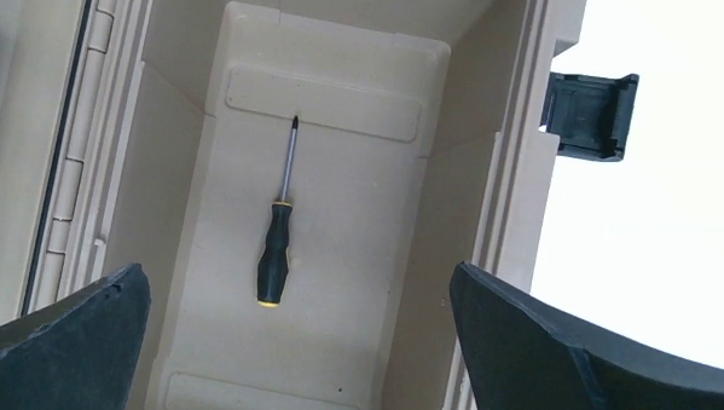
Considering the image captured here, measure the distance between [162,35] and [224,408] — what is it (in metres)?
0.301

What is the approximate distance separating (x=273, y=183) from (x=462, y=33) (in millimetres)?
192

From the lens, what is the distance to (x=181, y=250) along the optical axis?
1.389 feet

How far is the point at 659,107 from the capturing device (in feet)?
1.569

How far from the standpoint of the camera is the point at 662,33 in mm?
480

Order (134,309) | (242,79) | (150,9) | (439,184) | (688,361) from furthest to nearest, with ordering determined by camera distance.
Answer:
(242,79)
(439,184)
(150,9)
(134,309)
(688,361)

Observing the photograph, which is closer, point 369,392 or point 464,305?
point 464,305

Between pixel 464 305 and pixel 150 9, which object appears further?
pixel 150 9

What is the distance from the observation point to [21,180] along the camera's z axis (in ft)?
0.767

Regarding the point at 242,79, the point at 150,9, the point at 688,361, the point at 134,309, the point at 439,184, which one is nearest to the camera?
the point at 688,361

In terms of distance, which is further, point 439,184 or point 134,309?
point 439,184

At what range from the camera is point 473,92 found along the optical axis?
36.1cm

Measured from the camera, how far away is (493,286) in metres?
0.124

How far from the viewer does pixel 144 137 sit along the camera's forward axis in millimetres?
294

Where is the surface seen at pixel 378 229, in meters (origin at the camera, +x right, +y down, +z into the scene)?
(0.013, 0.020, 0.445)

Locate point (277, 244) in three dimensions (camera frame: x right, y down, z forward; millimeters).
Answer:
(-69, 32, 417)

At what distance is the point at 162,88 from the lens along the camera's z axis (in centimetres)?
31.1

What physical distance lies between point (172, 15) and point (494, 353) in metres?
0.278

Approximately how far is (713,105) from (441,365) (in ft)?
1.170

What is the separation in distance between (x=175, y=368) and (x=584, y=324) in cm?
39.5

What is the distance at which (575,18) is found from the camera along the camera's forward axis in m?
0.290

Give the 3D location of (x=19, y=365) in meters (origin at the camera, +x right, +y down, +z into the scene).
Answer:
(-0.054, 0.025, 0.076)

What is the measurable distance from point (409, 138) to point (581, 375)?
14.70 inches
